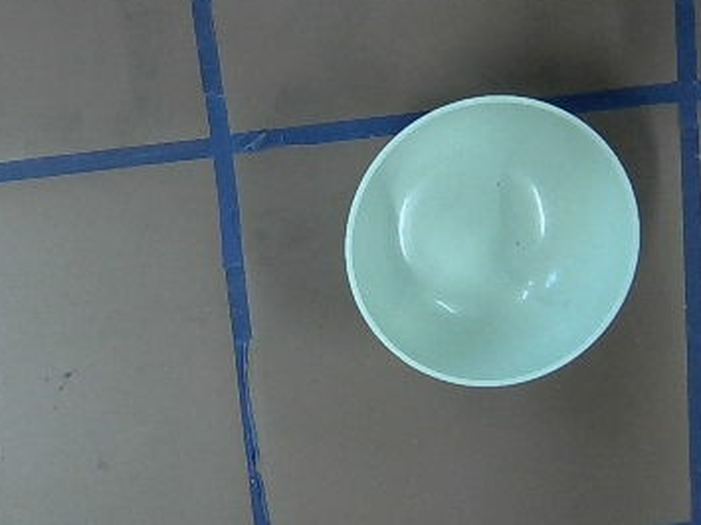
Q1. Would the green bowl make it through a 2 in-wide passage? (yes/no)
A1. No.

